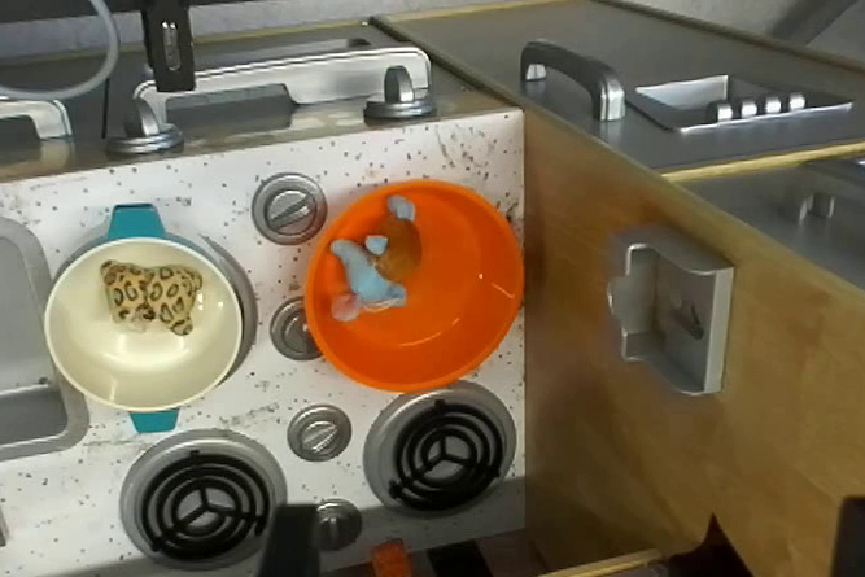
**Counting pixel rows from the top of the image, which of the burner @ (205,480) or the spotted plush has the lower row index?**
the spotted plush

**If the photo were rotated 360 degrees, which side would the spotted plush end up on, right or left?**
left

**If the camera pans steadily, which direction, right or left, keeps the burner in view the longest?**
left

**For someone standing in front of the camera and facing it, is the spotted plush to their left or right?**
right

